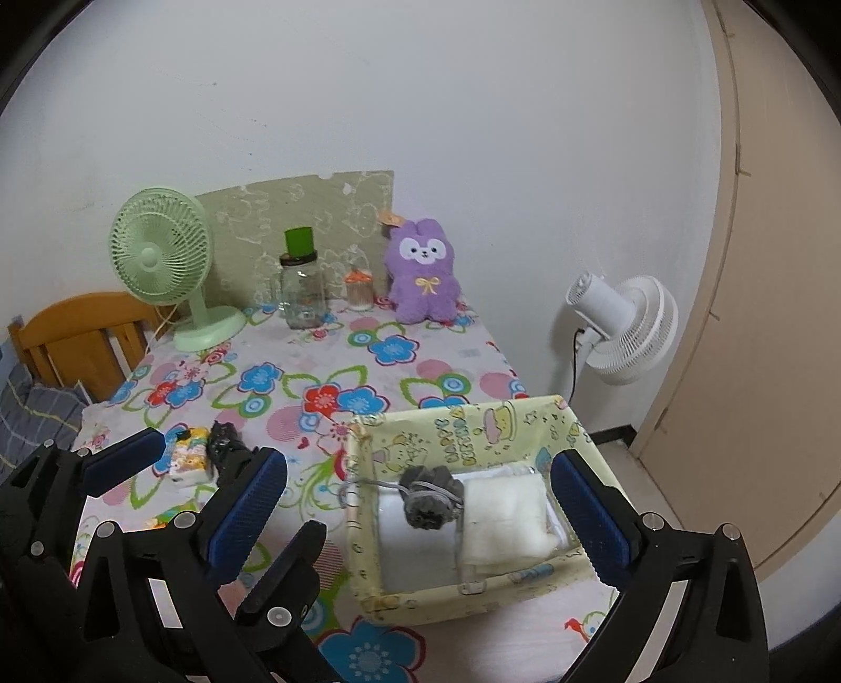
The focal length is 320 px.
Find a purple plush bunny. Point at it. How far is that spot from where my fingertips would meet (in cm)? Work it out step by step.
Where the fingertips would meet: at (420, 449), depth ≈ 12.9 cm
Purple plush bunny: at (419, 255), depth ≈ 59.0 cm
Forward = object depth - fingertip depth = 59.0 - 12.9 = 46.1 cm
Right of the fingertips ≈ 0.2 cm
Down from the fingertips ≈ -23.5 cm
Distance = √(forward² + right² + down²) = √(46.1² + 0.2² + (-23.5)²) = 51.7 cm
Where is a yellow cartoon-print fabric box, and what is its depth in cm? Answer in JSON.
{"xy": [468, 437], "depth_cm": 28.1}
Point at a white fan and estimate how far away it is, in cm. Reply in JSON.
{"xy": [632, 321], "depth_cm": 61.8}
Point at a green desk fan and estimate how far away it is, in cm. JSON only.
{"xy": [159, 240], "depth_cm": 36.3}
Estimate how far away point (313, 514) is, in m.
0.279
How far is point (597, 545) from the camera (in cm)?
7.0
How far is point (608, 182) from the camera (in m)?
0.631
